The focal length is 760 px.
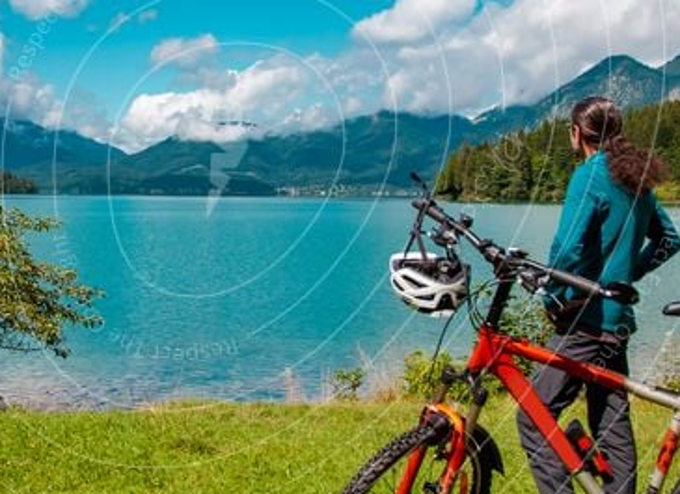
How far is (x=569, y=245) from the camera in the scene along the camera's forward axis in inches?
177

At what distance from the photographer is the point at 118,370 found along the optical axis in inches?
756

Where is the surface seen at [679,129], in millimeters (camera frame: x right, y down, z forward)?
(24614, -8802, 60309)

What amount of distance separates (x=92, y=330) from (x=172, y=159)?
54.1ft

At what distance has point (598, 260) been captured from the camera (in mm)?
4714

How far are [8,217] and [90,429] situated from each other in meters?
9.20

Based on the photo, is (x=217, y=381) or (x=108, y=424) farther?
(x=217, y=381)

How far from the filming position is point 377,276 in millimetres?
33421

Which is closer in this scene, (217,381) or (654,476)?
(654,476)

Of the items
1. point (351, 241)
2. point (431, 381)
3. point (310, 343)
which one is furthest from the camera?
point (351, 241)

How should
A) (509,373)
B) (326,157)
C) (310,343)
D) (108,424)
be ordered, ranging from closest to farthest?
1. (509,373)
2. (108,424)
3. (310,343)
4. (326,157)

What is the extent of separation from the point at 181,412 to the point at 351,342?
15.0 meters

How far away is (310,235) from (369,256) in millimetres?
10878

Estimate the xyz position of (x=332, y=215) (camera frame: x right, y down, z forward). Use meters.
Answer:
(-0.93, -2.94, 70.00)

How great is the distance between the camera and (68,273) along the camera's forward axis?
16.4 m

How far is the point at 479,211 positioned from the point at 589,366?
56.2 metres

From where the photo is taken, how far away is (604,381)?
4.39 metres

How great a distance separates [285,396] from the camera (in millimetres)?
16836

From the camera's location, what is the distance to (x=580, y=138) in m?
4.73

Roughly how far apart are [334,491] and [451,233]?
9.91ft

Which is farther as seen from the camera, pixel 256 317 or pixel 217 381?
pixel 256 317

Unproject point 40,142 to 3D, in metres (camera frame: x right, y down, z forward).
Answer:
(-4.31, -1.50, 10.35)

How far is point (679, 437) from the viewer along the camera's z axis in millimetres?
4321
